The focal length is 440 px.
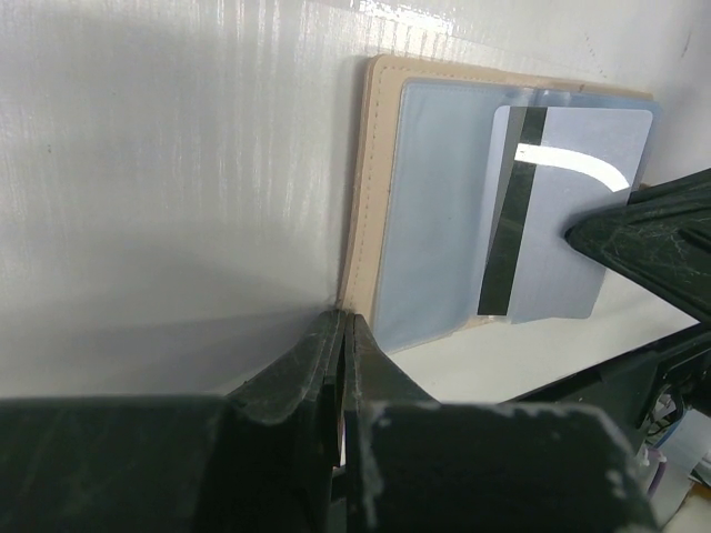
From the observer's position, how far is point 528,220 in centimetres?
17.3

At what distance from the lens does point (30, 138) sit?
0.087 meters

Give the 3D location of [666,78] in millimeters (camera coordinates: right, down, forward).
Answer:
(143, -90, 201)

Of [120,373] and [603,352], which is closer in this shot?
[120,373]

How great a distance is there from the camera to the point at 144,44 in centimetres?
9.1

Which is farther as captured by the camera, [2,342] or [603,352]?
[603,352]

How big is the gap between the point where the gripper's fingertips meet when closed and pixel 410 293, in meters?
0.026

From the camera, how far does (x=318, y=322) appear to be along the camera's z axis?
0.420ft

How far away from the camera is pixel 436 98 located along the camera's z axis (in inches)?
5.23

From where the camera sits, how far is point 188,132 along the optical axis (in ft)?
0.335

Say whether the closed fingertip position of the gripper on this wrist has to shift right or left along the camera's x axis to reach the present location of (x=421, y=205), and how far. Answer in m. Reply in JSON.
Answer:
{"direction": "right", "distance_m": 0.025}

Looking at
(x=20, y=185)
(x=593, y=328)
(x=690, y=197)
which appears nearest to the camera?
(x=20, y=185)

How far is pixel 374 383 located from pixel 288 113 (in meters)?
0.072

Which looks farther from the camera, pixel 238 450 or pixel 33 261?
pixel 33 261

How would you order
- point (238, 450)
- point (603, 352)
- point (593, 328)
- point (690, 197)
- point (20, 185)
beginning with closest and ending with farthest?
point (238, 450) → point (20, 185) → point (690, 197) → point (593, 328) → point (603, 352)

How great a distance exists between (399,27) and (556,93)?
0.236 ft

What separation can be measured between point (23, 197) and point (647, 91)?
0.238 metres

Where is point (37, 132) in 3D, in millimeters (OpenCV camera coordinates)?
(-65, -28, 87)

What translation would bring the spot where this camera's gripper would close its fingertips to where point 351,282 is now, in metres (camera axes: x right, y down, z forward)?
(0.002, -0.012, -0.005)

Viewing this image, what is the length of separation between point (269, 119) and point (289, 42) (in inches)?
0.74

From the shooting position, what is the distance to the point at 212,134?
105 millimetres

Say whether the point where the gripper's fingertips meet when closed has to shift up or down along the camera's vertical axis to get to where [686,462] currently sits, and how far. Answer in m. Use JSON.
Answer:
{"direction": "down", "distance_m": 0.249}

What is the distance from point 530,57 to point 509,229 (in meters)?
0.062

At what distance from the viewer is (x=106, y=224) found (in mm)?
100

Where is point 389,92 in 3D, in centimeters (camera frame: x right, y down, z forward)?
(0.8, -5.1, 12.4)

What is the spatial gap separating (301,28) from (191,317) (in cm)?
8.1

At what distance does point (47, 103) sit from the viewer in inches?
3.39
